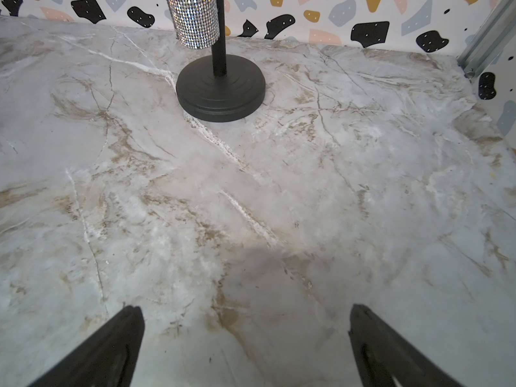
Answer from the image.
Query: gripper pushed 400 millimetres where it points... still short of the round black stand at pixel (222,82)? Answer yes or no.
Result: No.
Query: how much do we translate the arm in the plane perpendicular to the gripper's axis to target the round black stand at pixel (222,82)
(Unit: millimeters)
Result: Left by 31 millimetres, up by 81 millimetres.
